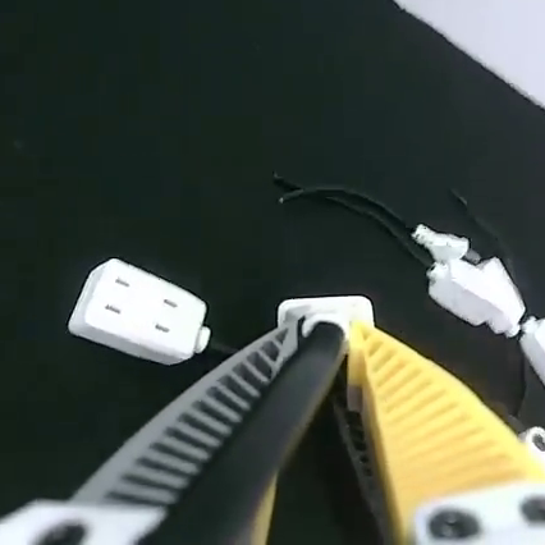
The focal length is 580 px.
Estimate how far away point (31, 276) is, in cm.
24.1
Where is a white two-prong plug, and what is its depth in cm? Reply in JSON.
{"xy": [324, 312], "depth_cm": 13.1}
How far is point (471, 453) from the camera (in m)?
0.089
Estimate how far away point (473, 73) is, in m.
0.590
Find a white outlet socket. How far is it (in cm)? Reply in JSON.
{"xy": [138, 310], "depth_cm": 24.7}
